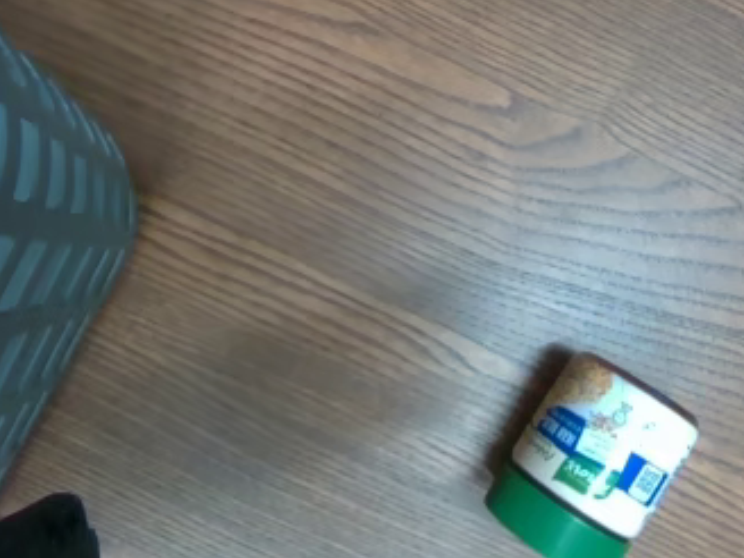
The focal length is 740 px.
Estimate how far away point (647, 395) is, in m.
0.31
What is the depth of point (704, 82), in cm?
38.3
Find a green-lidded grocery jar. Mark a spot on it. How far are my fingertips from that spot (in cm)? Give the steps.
Where the fingertips would meet: pixel (447, 539), depth ~ 9.5 cm
Green-lidded grocery jar: pixel (604, 445), depth ~ 30.9 cm
Forward = object depth - fingertip depth = 30.9 - 9.5 = 21.4 cm
Right of the fingertips ~ 6.4 cm
Down from the fingertips ~ 3.6 cm
Straight-line distance = sqrt(forward**2 + right**2 + down**2) = sqrt(21.4**2 + 6.4**2 + 3.6**2) = 22.6 cm
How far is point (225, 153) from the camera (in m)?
0.36
